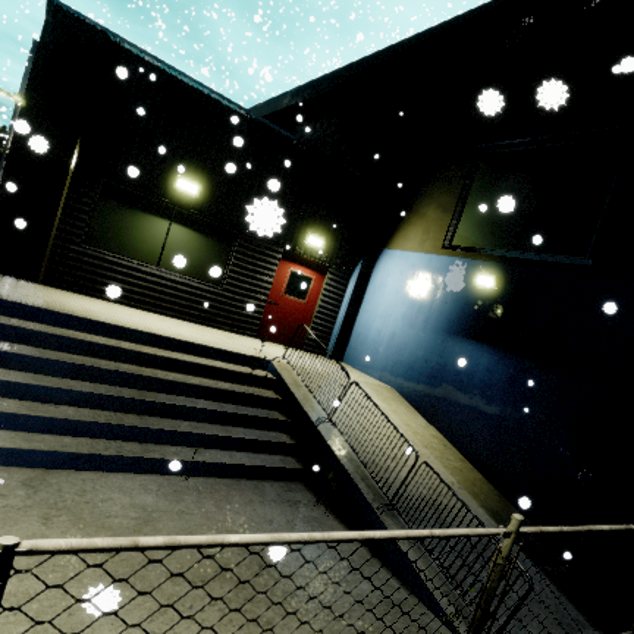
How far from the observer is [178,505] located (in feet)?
19.5

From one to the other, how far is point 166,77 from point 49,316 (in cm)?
578

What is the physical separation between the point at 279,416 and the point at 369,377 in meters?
3.99

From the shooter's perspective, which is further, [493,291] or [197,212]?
[197,212]

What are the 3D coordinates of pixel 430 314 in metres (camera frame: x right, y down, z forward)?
(2.83, -0.04, 11.26)

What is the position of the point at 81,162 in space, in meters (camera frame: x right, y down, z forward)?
(-4.59, -3.03, 10.25)

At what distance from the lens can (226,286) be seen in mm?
12069

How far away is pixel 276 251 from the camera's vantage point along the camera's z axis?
12510mm

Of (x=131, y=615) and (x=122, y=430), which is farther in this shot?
(x=122, y=430)

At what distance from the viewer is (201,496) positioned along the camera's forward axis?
250 inches

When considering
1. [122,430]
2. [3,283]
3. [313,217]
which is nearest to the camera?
[122,430]

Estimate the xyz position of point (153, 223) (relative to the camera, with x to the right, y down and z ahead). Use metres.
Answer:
(-3.55, -2.03, 11.18)

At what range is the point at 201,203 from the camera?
37.6 ft

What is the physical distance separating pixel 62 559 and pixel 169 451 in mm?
2551

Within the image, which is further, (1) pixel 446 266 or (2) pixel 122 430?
(1) pixel 446 266

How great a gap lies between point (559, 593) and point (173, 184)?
422 inches

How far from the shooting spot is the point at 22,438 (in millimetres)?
6108

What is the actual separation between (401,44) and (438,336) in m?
8.65

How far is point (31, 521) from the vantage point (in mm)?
4873

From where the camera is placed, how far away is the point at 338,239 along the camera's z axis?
13.3m

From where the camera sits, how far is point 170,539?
59.2 inches

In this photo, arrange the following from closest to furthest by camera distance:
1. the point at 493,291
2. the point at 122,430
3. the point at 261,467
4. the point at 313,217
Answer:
the point at 122,430 → the point at 261,467 → the point at 493,291 → the point at 313,217

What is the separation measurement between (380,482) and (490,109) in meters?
5.44
